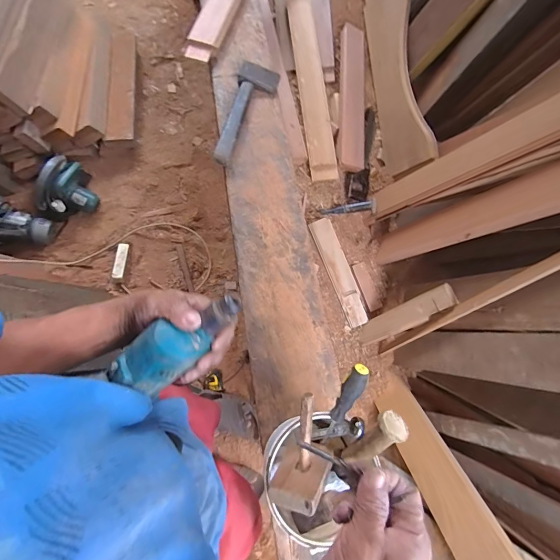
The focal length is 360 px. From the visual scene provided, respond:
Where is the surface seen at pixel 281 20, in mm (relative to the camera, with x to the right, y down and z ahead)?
(6, -969, 1328)

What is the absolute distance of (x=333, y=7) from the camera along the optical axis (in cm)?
131.9

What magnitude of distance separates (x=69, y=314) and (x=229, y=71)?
877 millimetres

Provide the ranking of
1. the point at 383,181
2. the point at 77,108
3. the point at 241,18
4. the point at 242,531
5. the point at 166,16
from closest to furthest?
the point at 242,531 → the point at 241,18 → the point at 383,181 → the point at 77,108 → the point at 166,16

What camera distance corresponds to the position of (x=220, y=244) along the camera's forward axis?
5.039 feet

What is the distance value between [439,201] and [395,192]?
127mm

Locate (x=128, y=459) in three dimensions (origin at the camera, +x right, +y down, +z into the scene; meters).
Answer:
(-0.142, 0.169, 0.336)

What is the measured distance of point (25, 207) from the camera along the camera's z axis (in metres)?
1.560

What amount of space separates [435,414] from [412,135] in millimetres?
906

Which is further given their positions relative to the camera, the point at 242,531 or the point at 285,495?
the point at 242,531

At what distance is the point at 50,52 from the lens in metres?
1.432

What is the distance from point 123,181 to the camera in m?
1.554

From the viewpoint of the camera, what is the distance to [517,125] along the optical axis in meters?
0.762

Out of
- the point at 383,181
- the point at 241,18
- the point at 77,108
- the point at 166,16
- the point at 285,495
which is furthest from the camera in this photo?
the point at 166,16

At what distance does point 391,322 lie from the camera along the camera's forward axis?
1.074 metres

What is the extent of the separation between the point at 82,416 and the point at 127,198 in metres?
1.387

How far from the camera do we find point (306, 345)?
0.799 m

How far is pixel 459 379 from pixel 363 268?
434 mm

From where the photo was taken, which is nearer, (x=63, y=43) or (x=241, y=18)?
(x=241, y=18)

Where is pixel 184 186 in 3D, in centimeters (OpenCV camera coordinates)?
(-42.9, -42.2, 160.6)

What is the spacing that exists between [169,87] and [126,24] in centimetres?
50.3

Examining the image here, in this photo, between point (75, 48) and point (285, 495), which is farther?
point (75, 48)

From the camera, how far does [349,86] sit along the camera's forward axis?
1.306 m
